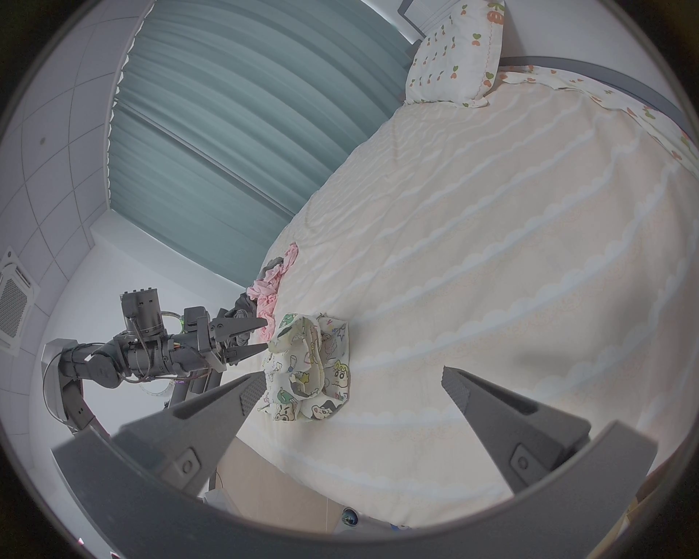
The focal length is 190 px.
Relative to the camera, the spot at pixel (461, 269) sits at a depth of 0.210 metres.
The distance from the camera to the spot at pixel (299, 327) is 0.308 metres.
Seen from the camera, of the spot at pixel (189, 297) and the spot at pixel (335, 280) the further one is the spot at pixel (189, 297).
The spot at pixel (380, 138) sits 0.765 metres from the camera.
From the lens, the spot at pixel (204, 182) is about 1.405 metres away.
